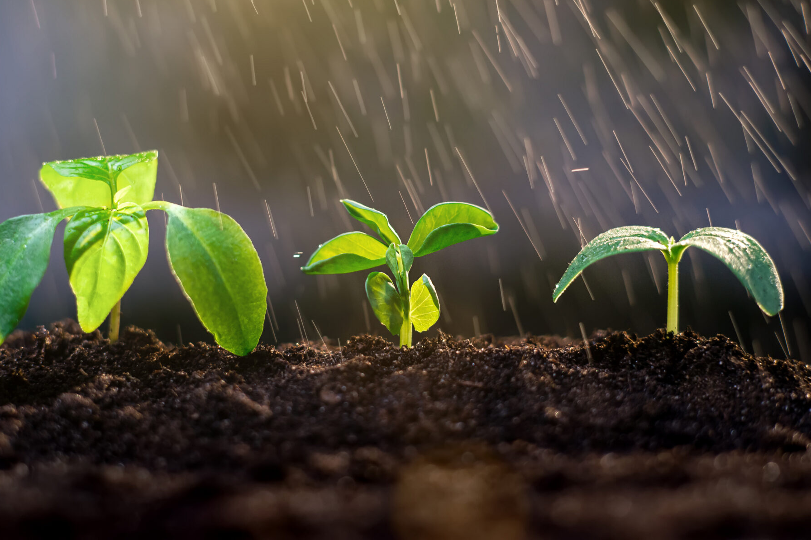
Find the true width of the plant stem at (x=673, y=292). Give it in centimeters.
About 0.4 cm

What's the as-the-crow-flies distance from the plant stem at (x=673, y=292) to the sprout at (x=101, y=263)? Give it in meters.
About 0.166 m

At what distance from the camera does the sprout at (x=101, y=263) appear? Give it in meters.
About 0.171 m

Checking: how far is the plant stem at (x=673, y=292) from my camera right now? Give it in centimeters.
About 18.3 cm

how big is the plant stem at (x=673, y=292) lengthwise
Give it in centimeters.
About 2.3 cm

